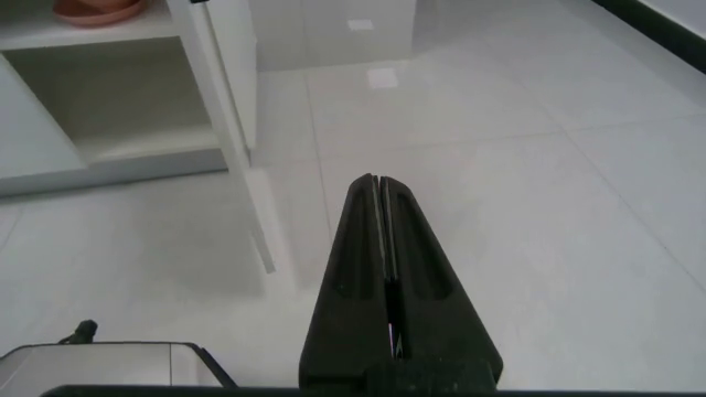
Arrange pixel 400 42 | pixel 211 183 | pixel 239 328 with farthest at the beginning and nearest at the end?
pixel 400 42 > pixel 211 183 > pixel 239 328

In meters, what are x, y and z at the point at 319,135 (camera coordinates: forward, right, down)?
(1.076, -0.091, -0.198)

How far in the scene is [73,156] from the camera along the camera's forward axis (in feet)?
2.704

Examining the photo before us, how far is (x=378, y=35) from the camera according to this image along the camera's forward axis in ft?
4.157

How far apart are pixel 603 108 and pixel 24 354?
1.505 m

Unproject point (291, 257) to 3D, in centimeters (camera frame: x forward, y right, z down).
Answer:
(81.4, -13.1, 12.7)

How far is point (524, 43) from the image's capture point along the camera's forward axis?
1.422 m

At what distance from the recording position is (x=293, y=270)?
0.794 metres

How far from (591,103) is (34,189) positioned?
5.470 ft

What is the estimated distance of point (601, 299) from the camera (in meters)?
0.753

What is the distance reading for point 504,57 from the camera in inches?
53.20

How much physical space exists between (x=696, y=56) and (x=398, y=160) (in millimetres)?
1219

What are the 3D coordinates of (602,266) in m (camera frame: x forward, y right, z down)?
(0.802, 0.570, 0.145)

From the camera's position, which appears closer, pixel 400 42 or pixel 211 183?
pixel 211 183

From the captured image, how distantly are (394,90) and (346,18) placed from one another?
0.293 meters

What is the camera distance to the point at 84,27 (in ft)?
2.203

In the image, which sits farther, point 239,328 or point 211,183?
point 211,183

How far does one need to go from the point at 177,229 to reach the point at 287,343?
15.72 inches

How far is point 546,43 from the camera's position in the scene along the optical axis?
142.1 centimetres

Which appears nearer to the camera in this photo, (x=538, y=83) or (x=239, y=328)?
(x=239, y=328)

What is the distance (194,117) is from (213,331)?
547mm

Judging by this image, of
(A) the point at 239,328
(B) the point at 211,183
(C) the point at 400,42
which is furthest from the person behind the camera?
(C) the point at 400,42

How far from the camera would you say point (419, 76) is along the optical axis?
1.265 metres
